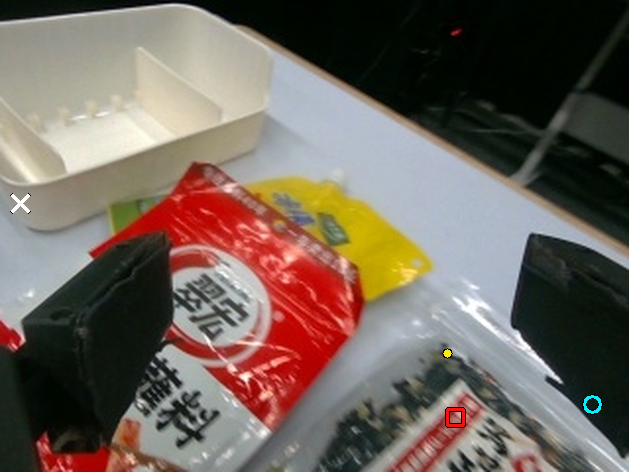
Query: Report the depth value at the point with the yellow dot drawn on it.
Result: roughly 0.274 m
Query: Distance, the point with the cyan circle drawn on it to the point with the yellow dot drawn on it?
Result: roughly 0.207 m
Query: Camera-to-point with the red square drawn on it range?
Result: roughly 0.229 m
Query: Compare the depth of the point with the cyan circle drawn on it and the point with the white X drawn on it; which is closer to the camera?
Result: the point with the cyan circle drawn on it
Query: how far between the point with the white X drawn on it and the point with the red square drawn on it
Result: roughly 0.287 m
